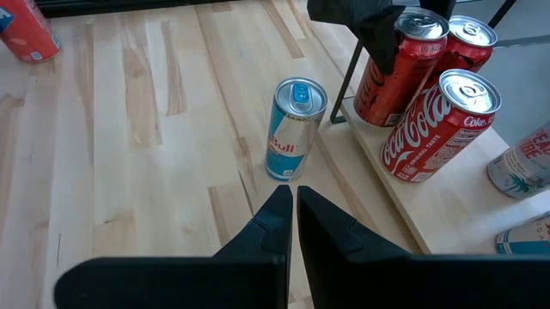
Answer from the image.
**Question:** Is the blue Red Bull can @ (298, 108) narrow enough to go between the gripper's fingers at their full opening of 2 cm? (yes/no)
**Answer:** no

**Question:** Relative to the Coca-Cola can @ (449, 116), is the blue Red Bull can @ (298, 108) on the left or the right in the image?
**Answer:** left

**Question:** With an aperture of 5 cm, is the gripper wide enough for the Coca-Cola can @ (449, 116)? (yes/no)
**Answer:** no

